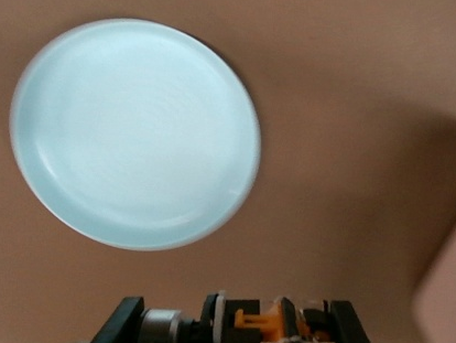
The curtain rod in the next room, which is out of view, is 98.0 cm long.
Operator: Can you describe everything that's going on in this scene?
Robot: A light blue, empty plate sits on a smooth brown surface. Black, silver and orange parts of a gripper poke in along the bottom, and a blurry pinkish shape is at the lower right. A soft shadow falls across the right side.
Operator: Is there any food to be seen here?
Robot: No, there isn't any.
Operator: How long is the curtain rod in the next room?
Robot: The curtain rod is 98.0 cm long.
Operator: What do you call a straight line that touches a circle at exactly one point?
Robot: It is called a tangent.
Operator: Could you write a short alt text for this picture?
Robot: A pale blue round plate rests on a plain brown surface, with part of a gripper showing at the bottom edge.
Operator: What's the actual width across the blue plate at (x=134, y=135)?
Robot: 7.4 inches.
